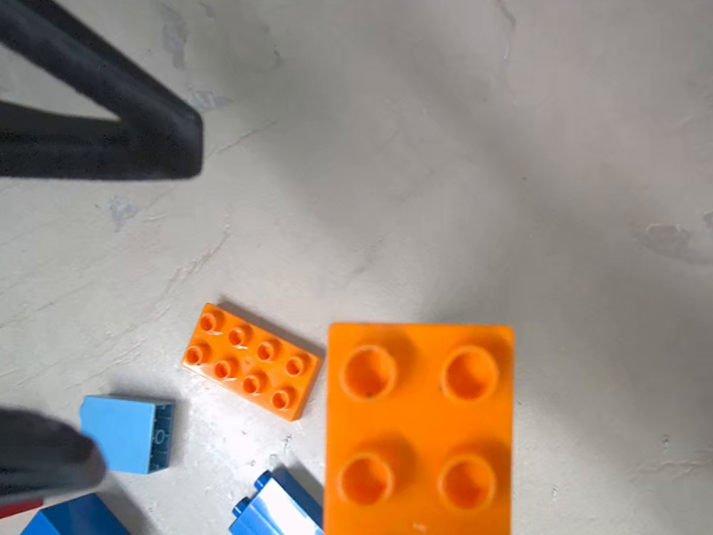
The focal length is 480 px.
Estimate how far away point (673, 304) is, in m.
0.222
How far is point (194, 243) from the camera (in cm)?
25.3
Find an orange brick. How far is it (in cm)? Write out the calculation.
Pixel: (419, 382)
Edges: (325, 526), (510, 531)
Apparent size = sqrt((510 - 325)^2 + (531 - 526)^2) = 185 px
Actual size ≈ 3.3 cm
Distance = focal length * actual size / apparent size = 480 * 3.3 / 185 = 8.6 cm
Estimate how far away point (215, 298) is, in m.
0.249
